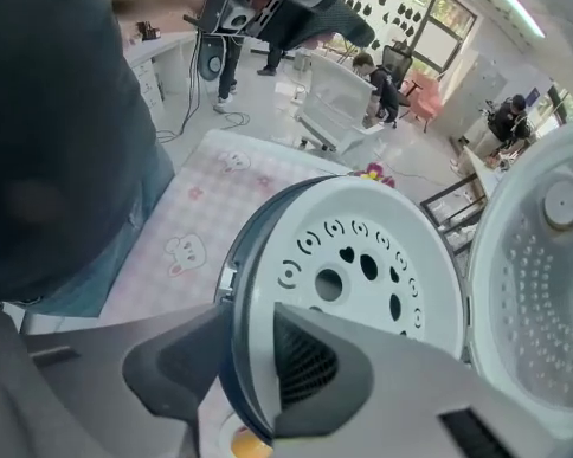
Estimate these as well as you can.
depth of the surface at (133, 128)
19.0cm
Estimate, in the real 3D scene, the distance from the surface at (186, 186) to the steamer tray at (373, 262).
40.1cm
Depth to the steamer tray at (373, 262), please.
16.7cm
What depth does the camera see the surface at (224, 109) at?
177.8cm
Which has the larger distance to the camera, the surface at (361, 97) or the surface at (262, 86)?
the surface at (262, 86)
